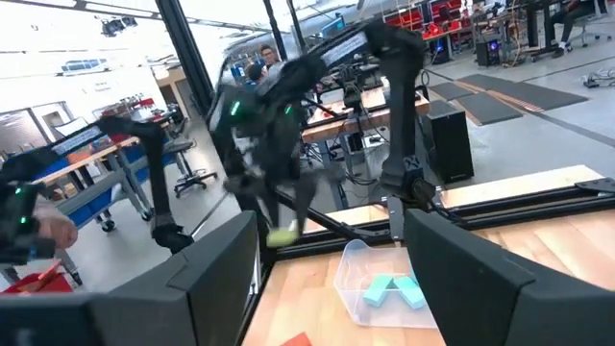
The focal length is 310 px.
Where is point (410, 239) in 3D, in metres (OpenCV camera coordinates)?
(0.034, 0.023, 0.102)

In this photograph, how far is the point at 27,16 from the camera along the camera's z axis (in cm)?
401.5

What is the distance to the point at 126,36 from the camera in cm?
475.4

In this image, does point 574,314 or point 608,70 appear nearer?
point 574,314

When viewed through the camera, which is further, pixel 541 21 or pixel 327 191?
pixel 541 21

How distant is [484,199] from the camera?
71.5cm

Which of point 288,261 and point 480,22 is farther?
point 480,22

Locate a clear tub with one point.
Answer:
(384, 283)

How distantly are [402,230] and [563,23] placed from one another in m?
6.260

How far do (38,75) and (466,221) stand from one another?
5.484 metres

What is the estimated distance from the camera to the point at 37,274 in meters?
2.669

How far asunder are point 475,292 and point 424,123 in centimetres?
259.6

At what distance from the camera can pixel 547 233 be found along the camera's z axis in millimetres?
571

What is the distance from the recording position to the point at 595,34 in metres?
5.084

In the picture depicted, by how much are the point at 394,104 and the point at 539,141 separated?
9.354 feet

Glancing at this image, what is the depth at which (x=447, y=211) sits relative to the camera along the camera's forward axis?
0.674m

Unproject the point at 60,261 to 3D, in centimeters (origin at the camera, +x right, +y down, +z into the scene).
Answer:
(-217.4, 81.0, 272.3)

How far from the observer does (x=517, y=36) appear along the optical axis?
17.209 ft
